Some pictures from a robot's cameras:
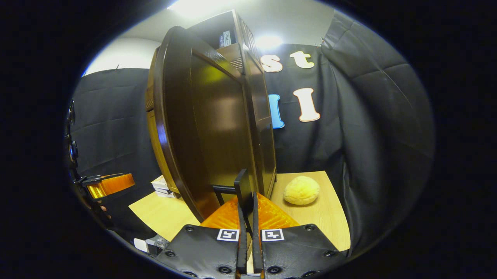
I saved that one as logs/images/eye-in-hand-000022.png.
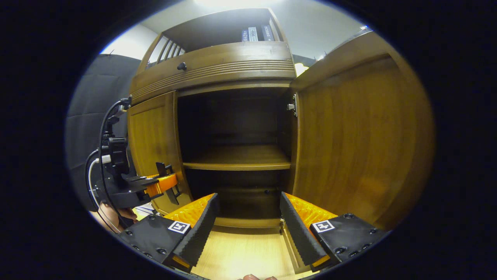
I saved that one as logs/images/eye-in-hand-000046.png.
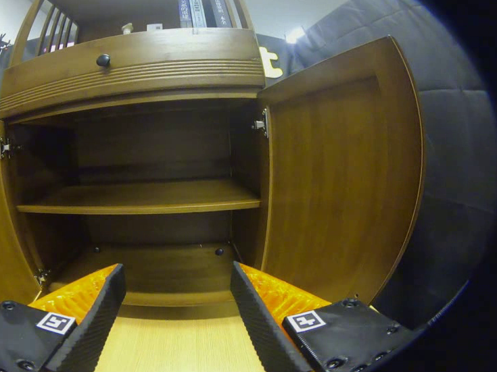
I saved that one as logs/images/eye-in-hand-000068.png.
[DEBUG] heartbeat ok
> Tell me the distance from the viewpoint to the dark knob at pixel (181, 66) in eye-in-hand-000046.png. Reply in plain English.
Maybe 22.6 cm.
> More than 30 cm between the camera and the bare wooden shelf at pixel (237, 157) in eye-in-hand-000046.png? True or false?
true
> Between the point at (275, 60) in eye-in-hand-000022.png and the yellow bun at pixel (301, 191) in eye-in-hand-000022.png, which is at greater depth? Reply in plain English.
The point at (275, 60) in eye-in-hand-000022.png, it's more distant.
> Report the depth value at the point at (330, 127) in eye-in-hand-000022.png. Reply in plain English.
Approximately 80.4 cm.
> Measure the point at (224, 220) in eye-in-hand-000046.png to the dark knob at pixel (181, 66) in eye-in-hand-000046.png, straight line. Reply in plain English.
I'd say 58.4 cm.
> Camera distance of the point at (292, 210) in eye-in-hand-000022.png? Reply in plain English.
I'd estimate 44.8 cm.
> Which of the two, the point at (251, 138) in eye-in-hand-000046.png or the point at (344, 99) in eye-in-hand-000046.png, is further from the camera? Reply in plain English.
The point at (251, 138) in eye-in-hand-000046.png lies farther out.
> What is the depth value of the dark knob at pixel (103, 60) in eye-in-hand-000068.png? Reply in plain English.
The depth is 24.0 cm.
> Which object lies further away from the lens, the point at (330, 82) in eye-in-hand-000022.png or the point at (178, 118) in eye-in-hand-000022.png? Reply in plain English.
The point at (330, 82) in eye-in-hand-000022.png sits farther back.
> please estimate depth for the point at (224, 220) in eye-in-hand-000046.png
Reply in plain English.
About 38.7 cm from the camera.
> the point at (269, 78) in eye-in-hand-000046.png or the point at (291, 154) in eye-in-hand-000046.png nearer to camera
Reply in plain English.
The point at (269, 78) in eye-in-hand-000046.png is nearer.
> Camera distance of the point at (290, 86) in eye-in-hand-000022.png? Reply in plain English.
87.4 cm from the camera.
